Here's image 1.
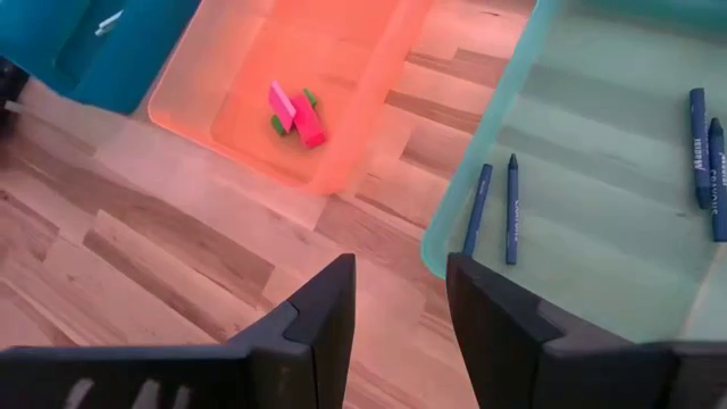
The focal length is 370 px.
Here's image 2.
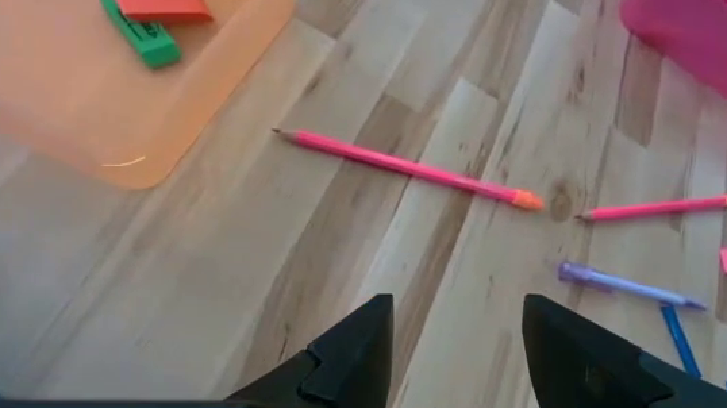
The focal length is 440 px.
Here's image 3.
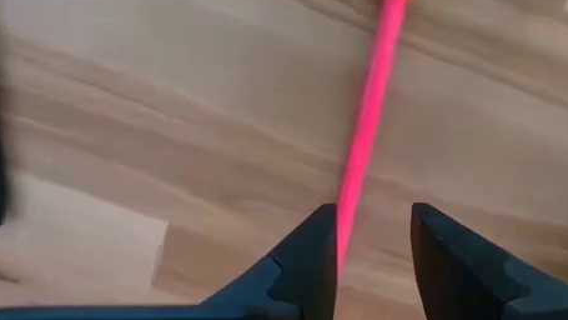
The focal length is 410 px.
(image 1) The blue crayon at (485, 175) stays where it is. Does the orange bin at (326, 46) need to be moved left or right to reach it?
right
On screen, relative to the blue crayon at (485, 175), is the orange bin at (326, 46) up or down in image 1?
up
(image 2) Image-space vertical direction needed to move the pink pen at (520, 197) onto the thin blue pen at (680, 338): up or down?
down
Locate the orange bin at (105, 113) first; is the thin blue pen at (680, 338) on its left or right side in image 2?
right
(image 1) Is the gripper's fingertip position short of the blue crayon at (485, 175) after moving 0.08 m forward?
Yes.
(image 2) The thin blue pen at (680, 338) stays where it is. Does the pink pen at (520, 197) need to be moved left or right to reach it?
right
